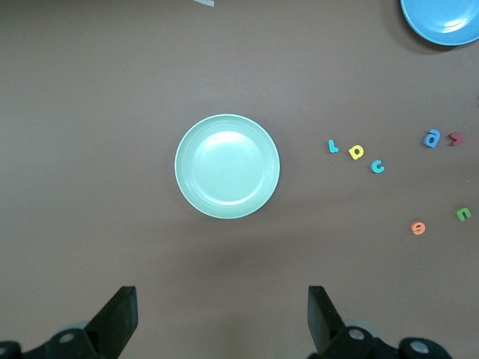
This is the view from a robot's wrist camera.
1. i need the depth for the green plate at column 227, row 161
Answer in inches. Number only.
22.1
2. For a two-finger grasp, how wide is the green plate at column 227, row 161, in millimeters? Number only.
196
